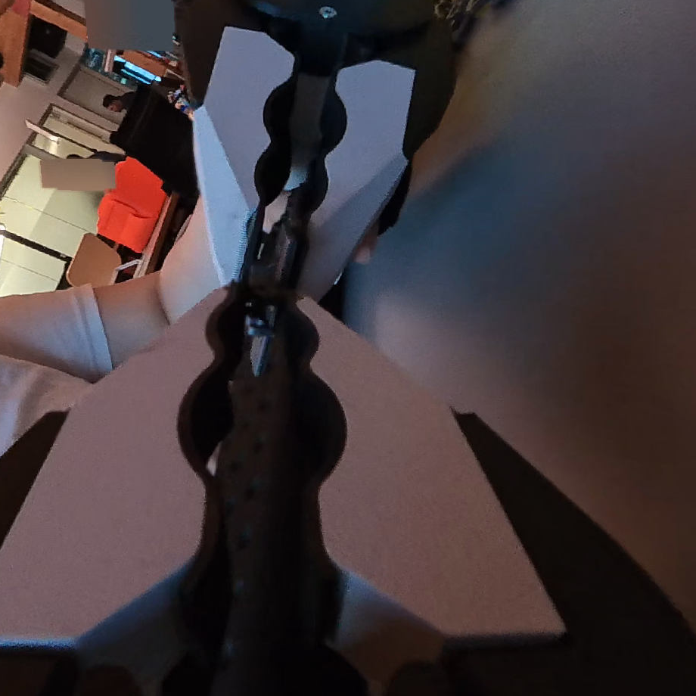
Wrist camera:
When the spot at pixel (468, 567) and the spot at pixel (554, 295) are compared by camera distance, the farther is the spot at pixel (554, 295).
Out of the spot at pixel (64, 299) and the spot at pixel (191, 371), the one further from the camera is the spot at pixel (64, 299).
The distance from the camera to the spot at pixel (9, 355) is 44 centimetres.
The distance from the camera to the spot at pixel (385, 185) comes out to 18 centimetres.
